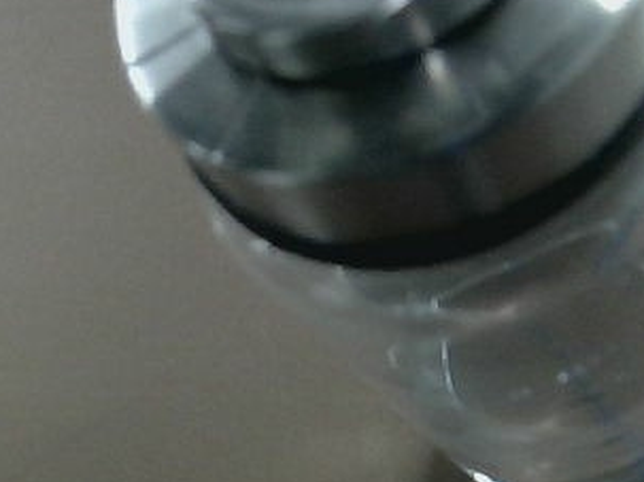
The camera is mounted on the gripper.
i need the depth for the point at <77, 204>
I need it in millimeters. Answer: The distance between the lens and the point at <77, 204> is 304 mm.
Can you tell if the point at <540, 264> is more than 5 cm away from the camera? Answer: Yes
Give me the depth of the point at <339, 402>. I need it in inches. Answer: Relative to the camera, the point at <339, 402> sits at a depth of 9.9 in.
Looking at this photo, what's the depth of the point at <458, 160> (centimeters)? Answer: The point at <458, 160> sits 8.2 cm from the camera.
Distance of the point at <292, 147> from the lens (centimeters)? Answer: In camera coordinates, the point at <292, 147> has a depth of 8.3 cm.
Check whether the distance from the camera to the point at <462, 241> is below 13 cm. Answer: Yes
